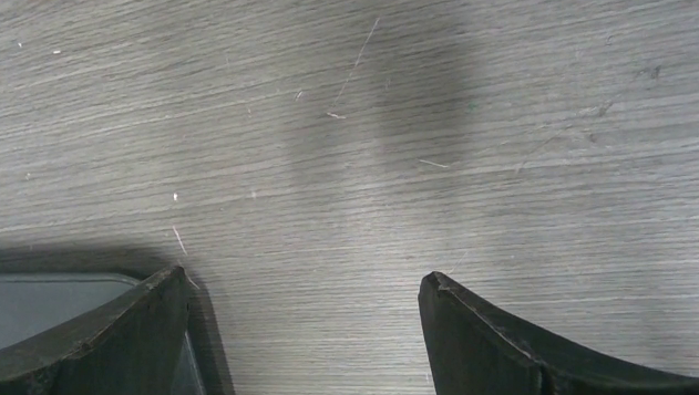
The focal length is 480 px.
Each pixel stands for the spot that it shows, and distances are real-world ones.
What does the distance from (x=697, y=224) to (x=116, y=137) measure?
262 millimetres

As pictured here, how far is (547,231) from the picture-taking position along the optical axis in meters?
0.211

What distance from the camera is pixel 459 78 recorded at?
0.197m

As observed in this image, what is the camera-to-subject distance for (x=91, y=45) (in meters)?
0.224

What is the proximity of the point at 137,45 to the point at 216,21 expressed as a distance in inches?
1.66

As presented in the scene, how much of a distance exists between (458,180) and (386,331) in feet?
0.286

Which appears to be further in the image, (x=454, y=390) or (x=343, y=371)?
(x=343, y=371)

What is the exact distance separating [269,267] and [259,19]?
0.391 feet

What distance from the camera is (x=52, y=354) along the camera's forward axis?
0.075 meters

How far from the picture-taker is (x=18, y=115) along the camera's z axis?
24.5 cm

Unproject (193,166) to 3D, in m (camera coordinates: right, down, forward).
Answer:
(-0.078, -0.015, 0.235)

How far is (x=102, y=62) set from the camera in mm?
226

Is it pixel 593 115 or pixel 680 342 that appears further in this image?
pixel 680 342

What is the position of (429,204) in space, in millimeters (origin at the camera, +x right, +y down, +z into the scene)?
(35, 3, 217)

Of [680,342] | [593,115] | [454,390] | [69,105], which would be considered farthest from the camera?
[69,105]

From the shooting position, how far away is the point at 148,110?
22.9cm

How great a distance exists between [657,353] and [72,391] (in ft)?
0.777

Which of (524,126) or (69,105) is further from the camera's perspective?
(69,105)

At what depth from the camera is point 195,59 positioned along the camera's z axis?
0.216 meters

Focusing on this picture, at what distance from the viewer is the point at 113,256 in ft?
0.868

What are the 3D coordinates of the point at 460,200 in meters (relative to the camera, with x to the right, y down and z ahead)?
(0.048, 0.002, 0.214)

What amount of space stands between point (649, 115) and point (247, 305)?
0.202 metres

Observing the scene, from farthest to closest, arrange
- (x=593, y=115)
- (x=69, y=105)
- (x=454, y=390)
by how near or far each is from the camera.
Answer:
(x=69, y=105), (x=593, y=115), (x=454, y=390)
